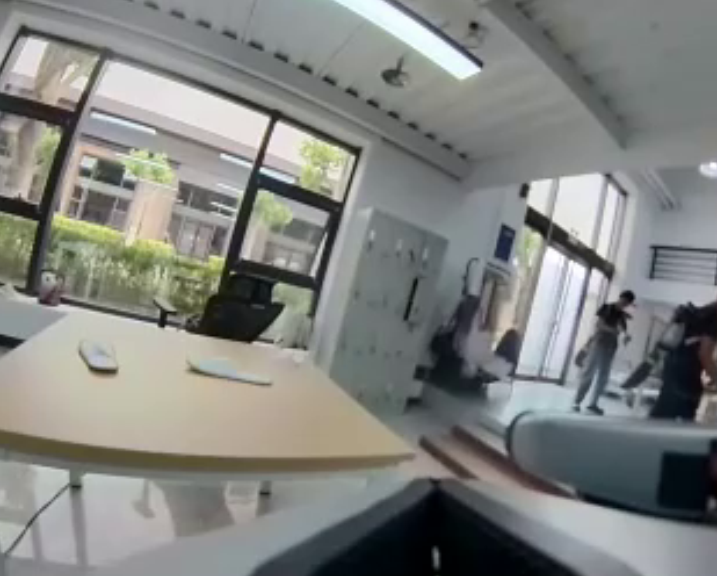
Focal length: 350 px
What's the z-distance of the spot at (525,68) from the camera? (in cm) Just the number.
194.3

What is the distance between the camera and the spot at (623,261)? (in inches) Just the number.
172.1

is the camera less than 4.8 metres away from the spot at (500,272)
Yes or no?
Yes.

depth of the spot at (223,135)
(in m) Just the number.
3.077

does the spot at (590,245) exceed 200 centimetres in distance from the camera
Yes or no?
Yes.

